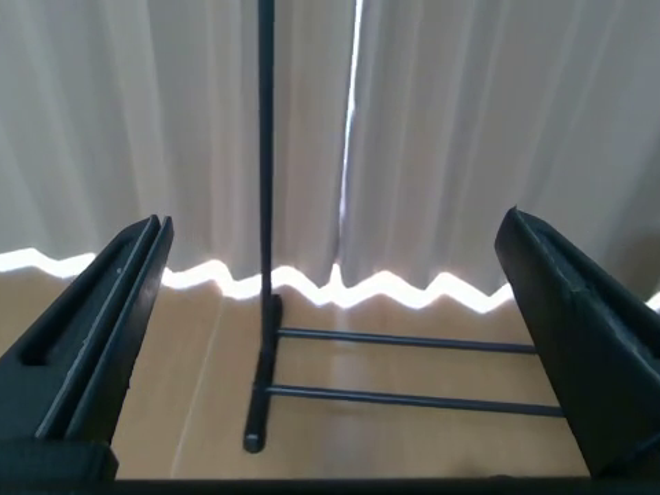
How far is the spot at pixel [596, 248] from me, looking through this camera in millimetres? -> ~1092 mm
Depth estimate for the spot at pixel [477, 179], please. [millimetres] -> ~1029 mm
Range to the spot at pixel [263, 367] in millimetres? -> ~894 mm
How far away from the viewer does the spot at pixel [279, 191] sit in millimetres? -> ~1064 mm
Need the farther of the spot at pixel [301, 288] and the spot at pixel [492, 142] from the camera. -> the spot at pixel [301, 288]
Please give distance of the spot at pixel [492, 142] from the spot at pixel [301, 288]. [millimetres] -> ~569 mm
